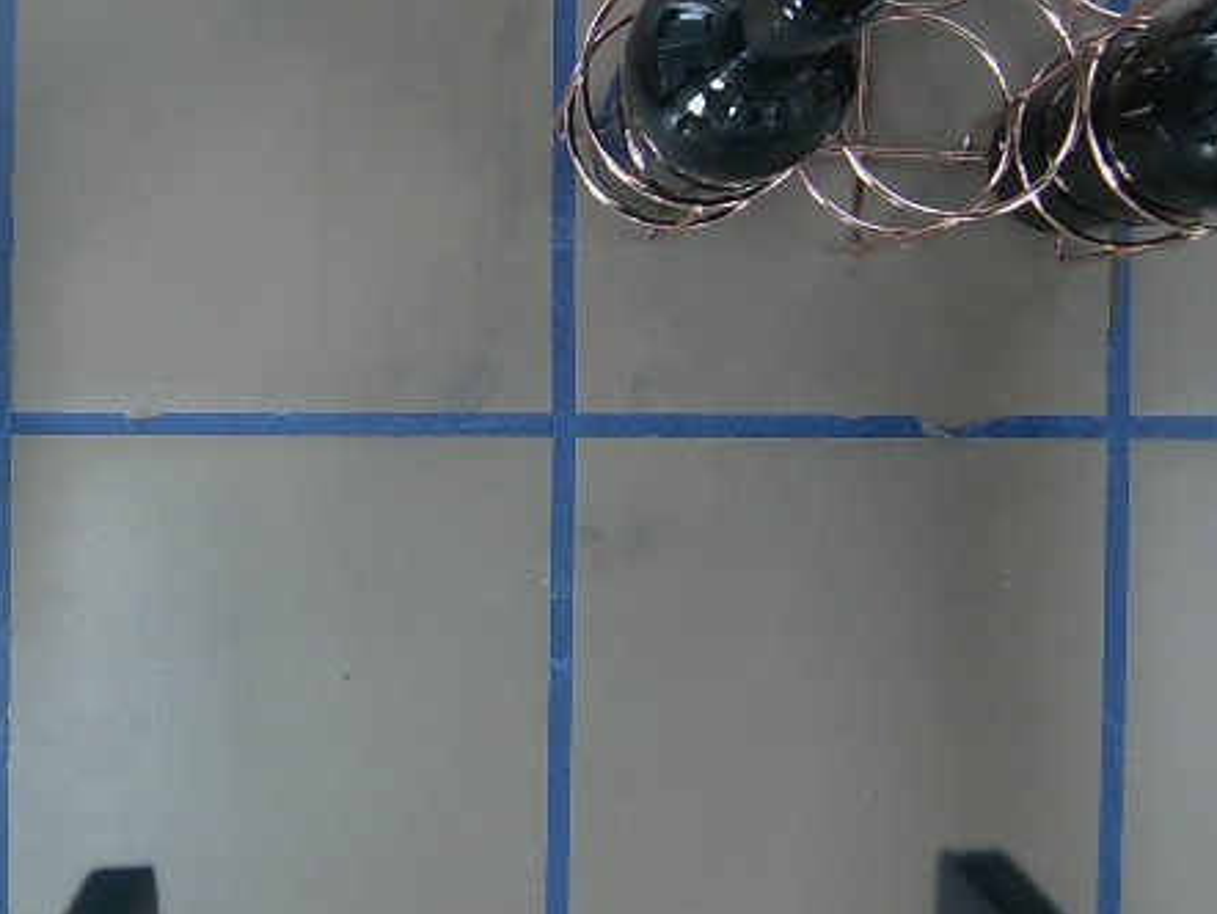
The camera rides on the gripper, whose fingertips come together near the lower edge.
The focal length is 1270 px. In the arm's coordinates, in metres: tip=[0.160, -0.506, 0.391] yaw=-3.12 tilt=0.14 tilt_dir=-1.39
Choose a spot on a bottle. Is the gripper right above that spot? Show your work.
Bottle: at (1204, 97)
Where the gripper would land: (496, 587)
Gap right in the image ≈ 0.217 m
Gap up in the image ≈ 0.161 m
Image right, in the arm's axes = (cos(yaw), sin(yaw)) = (cos(-3.12), sin(-3.12)) = (-1.000, -0.022)
Image up, in the arm's axes = (-sin(yaw), cos(yaw)) = (0.022, -1.000)
Move = gap right · image right + gap up · image up = 0.217 · (-1.000, -0.022) + 0.161 · (0.022, -1.000) = (-0.213, -0.166) m
Target = tip + move = (0.160, -0.506) + (-0.213, -0.166) = (-0.053, -0.672) m
Distance to move = √((-0.213)² + (-0.166)²) = 0.270 m
Lined up (within 0.02 m)? 0.270 ≥ 0.02, so no
